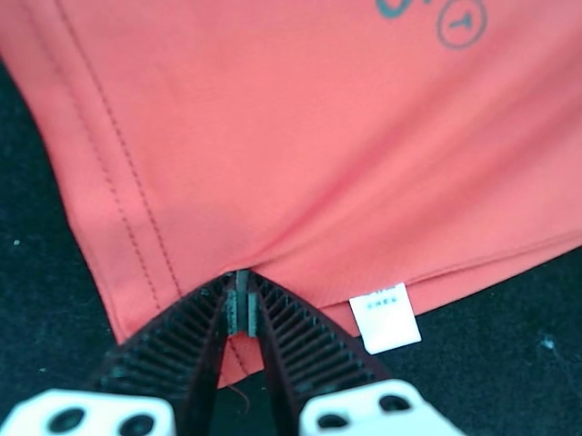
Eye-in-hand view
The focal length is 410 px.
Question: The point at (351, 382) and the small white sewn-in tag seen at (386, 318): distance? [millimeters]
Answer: 63 millimeters or so.

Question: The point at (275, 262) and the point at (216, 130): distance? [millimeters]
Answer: 45 millimeters or so.

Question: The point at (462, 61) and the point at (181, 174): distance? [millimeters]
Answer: 94 millimeters or so.

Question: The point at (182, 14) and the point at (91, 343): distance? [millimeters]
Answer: 104 millimeters or so.

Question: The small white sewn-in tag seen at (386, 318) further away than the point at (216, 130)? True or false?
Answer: true

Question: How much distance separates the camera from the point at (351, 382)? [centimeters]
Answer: Its depth is about 8.3 centimeters.

